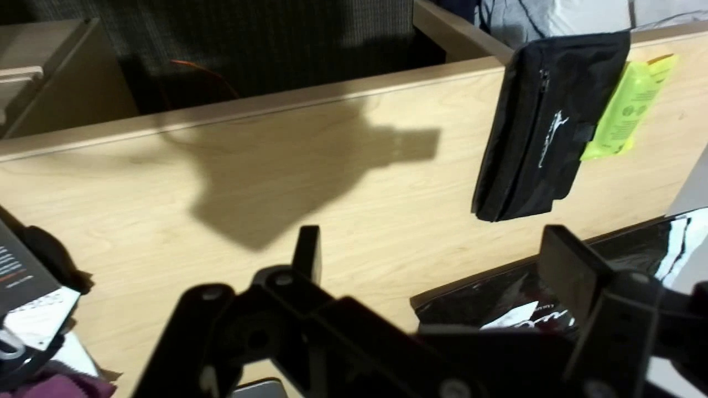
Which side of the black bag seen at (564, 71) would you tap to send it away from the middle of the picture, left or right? Left
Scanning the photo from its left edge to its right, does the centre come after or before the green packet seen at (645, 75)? Before
